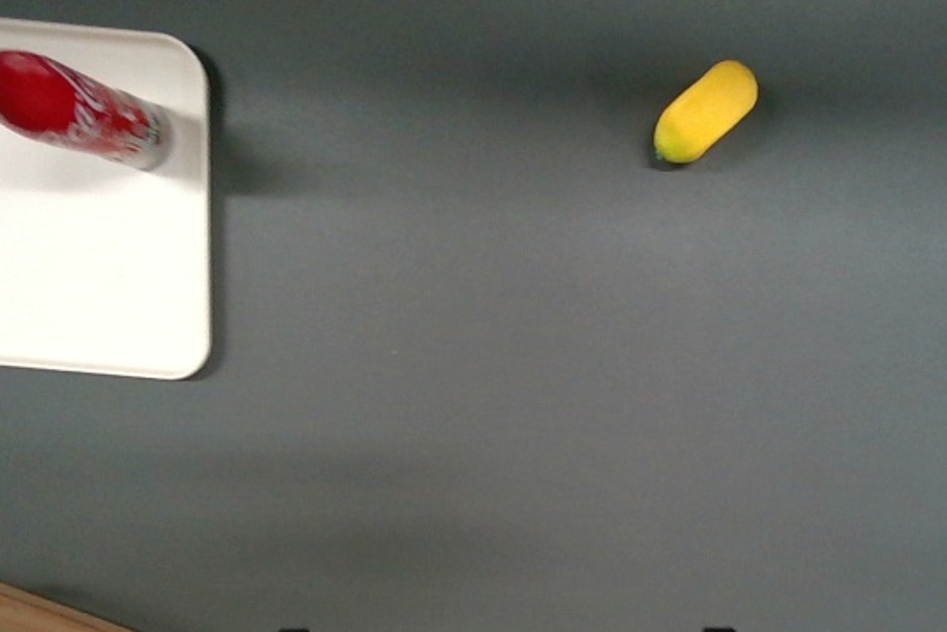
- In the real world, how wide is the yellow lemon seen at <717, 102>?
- about 4.1 cm
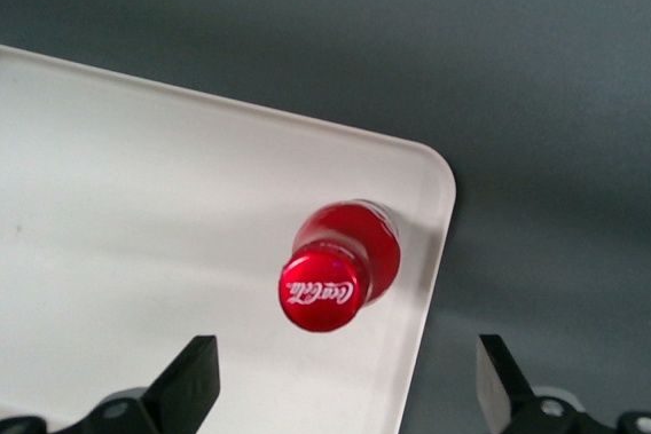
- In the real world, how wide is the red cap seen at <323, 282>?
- about 2.6 cm
